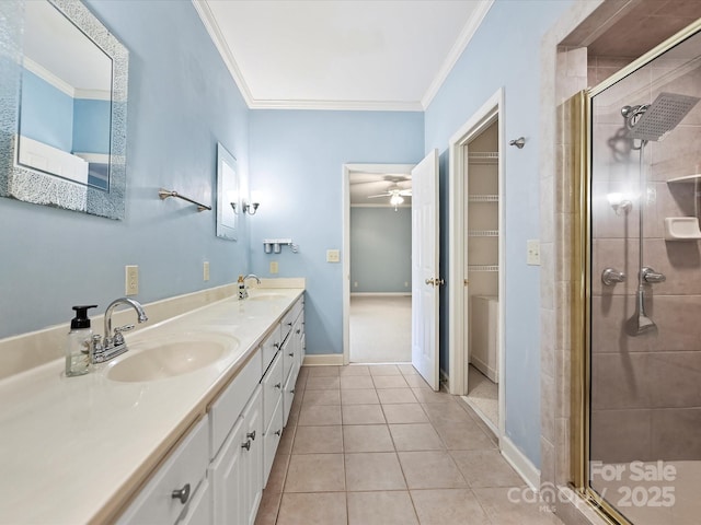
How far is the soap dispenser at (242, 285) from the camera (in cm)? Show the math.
Opposite edges: (241, 274), (242, 299)
Physical span ~ 19.4 cm
Span in the image = sqrt((242 - 241)**2 + (299 - 274)**2) = 25 px
Focal length ~ 300 px
Distance = focal length * physical span / span in the image = 300 * 19.4 / 25 = 232.8 cm
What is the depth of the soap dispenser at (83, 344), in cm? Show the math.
Opposite edges: (84, 304), (76, 375)
Physical span ~ 19.7 cm
Span in the image = sqrt((84 - 76)**2 + (375 - 304)**2) = 71 px
Distance = focal length * physical span / span in the image = 300 * 19.7 / 71 = 83.2 cm
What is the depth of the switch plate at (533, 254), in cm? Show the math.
Opposite edges: (533, 239), (533, 265)
Physical span ~ 13.2 cm
Span in the image = 265 - 239 = 26 px
Distance = focal length * physical span / span in the image = 300 * 13.2 / 26 = 152.3 cm
